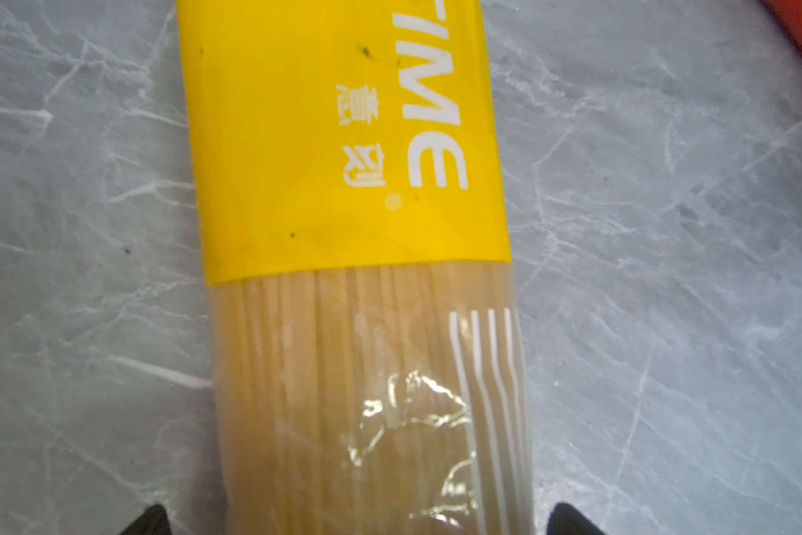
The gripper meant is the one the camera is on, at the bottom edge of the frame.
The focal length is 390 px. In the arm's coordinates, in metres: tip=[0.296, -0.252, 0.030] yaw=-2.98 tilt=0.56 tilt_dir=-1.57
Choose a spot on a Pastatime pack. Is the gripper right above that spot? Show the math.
Pastatime pack: pixel (336, 116)
Going straight down, the gripper lands at: (357, 530)
Gap right in the image ~ -0.006 m
Gap up in the image ~ 0.089 m
Image right, in the arm's axes = (cos(yaw), sin(yaw)) = (cos(-2.98), sin(-2.98)) = (-0.987, -0.161)
Image up, in the arm's axes = (-sin(yaw), cos(yaw)) = (0.161, -0.987)
Move = gap right * image right + gap up * image up = -0.006 * (-0.987, -0.161) + 0.089 * (0.161, -0.987) = (0.020, -0.087) m
New position = tip + move = (0.296, -0.252) + (0.020, -0.087) = (0.316, -0.339) m
Distance to move = sqrt(0.020**2 + (-0.087)**2) = 0.089 m
Lined up (within 0.02 m)? 0.089 >= 0.02, so no
